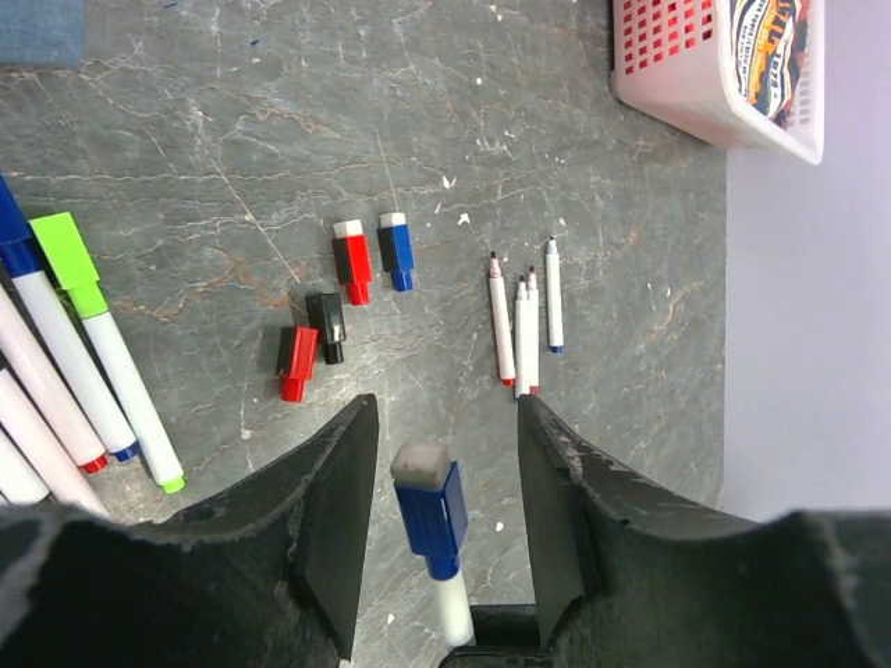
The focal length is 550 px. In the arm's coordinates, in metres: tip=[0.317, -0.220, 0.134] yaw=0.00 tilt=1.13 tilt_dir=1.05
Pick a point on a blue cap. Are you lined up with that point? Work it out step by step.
Blue cap: at (430, 512)
Spot straight below the gripper: (240, 384)
Offset right in the picture ~ -0.019 m (as if seen from straight overhead; perspective puts the point's pixel right of the landing spot)
Offset up in the picture ~ -0.023 m
Picture right, in the arm's axes = (cos(yaw), sin(yaw)) = (cos(0.00), sin(0.00)) = (1.000, 0.000)
Picture up, in the arm's axes = (-sin(yaw), cos(yaw)) = (0.000, 1.000)
Move = offset right * picture right + offset up * picture up = -0.019 * (1.000, 0.000) + (-0.023) * (0.000, 1.000) = (-0.019, -0.023) m
Target = tip + move = (0.317, -0.220) + (-0.019, -0.023) = (0.298, -0.243) m
Length of the move = sqrt((-0.019)**2 + (-0.023)**2) = 0.030 m
Lined up (within 0.02 m)? 0.030 >= 0.02, so no
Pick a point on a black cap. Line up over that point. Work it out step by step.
Black cap: at (326, 326)
Spot straight below the gripper: (240, 384)
Offset right in the picture ~ 0.035 m
Offset up in the picture ~ 0.025 m
Picture right, in the arm's axes = (cos(yaw), sin(yaw)) = (cos(0.00), sin(0.00)) = (1.000, 0.000)
Picture up, in the arm's axes = (-sin(yaw), cos(yaw)) = (0.000, 1.000)
Move = offset right * picture right + offset up * picture up = 0.035 * (1.000, 0.000) + 0.025 * (0.000, 1.000) = (0.035, 0.025) m
Target = tip + move = (0.317, -0.220) + (0.035, 0.025) = (0.352, -0.195) m
Length of the move = sqrt(0.035**2 + 0.025**2) = 0.043 m
Already lined up (within 0.02 m)? 0.043 >= 0.02, so no
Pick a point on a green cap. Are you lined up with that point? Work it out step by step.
Green cap: at (66, 259)
Spot straight below the gripper: (240, 384)
Offset right in the picture ~ -0.065 m
Offset up in the picture ~ 0.045 m
Picture right, in the arm's axes = (cos(yaw), sin(yaw)) = (cos(0.00), sin(0.00)) = (1.000, 0.000)
Picture up, in the arm's axes = (-sin(yaw), cos(yaw)) = (0.000, 1.000)
Move = offset right * picture right + offset up * picture up = -0.065 * (1.000, 0.000) + 0.045 * (0.000, 1.000) = (-0.065, 0.045) m
Target = tip + move = (0.317, -0.220) + (-0.065, 0.045) = (0.252, -0.175) m
Length of the move = sqrt((-0.065)**2 + 0.045**2) = 0.079 m
Lined up (within 0.02 m)? 0.079 >= 0.02, so no
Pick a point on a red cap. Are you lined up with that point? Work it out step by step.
Red cap: at (352, 265)
Spot straight below the gripper: (240, 384)
Offset right in the picture ~ 0.049 m
Offset up in the picture ~ 0.055 m
Picture right, in the arm's axes = (cos(yaw), sin(yaw)) = (cos(0.00), sin(0.00)) = (1.000, 0.000)
Picture up, in the arm's axes = (-sin(yaw), cos(yaw)) = (0.000, 1.000)
Move = offset right * picture right + offset up * picture up = 0.049 * (1.000, 0.000) + 0.055 * (0.000, 1.000) = (0.049, 0.055) m
Target = tip + move = (0.317, -0.220) + (0.049, 0.055) = (0.366, -0.165) m
Length of the move = sqrt(0.049**2 + 0.055**2) = 0.074 m
Lined up (within 0.02 m)? 0.074 >= 0.02, so no
